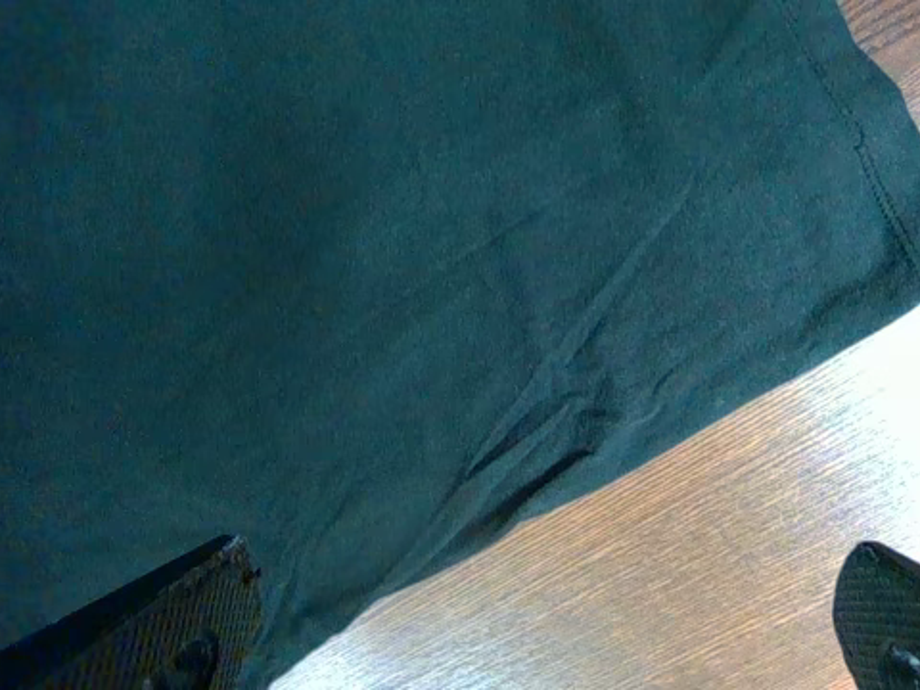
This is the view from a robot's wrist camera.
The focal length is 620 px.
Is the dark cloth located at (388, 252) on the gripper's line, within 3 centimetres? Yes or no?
No

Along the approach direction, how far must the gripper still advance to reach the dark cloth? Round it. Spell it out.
Nineteen centimetres

